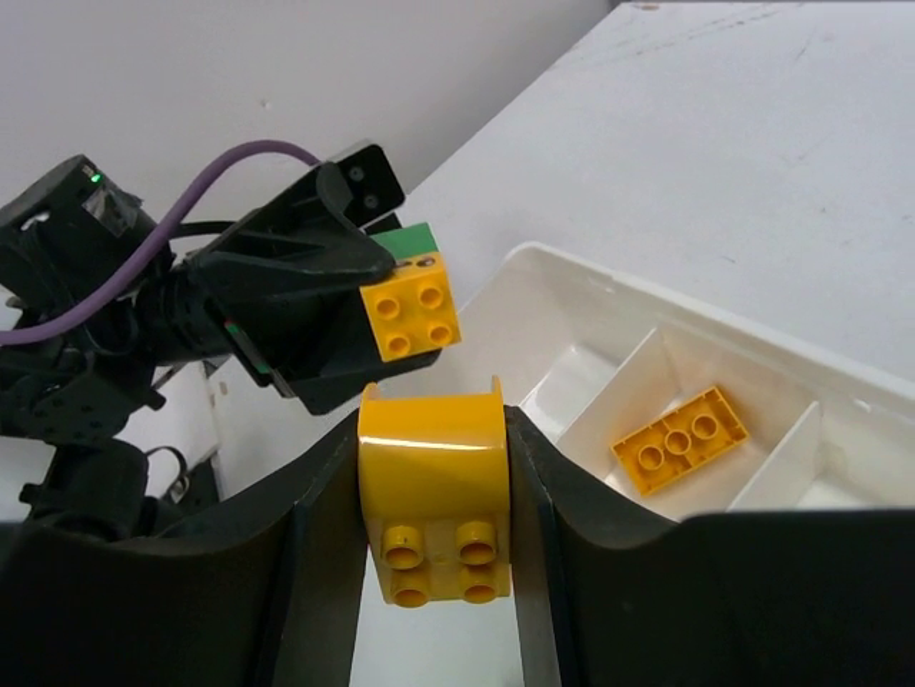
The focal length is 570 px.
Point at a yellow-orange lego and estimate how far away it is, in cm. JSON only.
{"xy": [411, 307], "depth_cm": 20.2}
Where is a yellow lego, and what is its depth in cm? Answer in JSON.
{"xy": [681, 442], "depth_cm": 29.9}
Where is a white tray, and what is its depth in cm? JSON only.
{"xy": [595, 349], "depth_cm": 39.1}
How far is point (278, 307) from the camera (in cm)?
25.4
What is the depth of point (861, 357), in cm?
30.1
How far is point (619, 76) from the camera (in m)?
0.595
